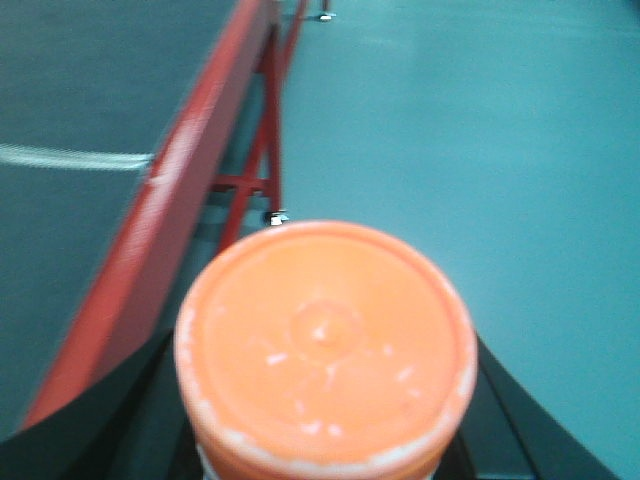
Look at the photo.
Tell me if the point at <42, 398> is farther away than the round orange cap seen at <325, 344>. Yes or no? yes
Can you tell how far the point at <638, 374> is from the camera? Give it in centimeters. approx. 124.5 centimeters
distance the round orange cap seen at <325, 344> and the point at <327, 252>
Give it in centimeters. approx. 2.0 centimeters
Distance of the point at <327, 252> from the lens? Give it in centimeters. approx. 9.8 centimeters
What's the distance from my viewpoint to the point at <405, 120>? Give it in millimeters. approx. 1918 millimeters
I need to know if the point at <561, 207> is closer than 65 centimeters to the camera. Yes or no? no
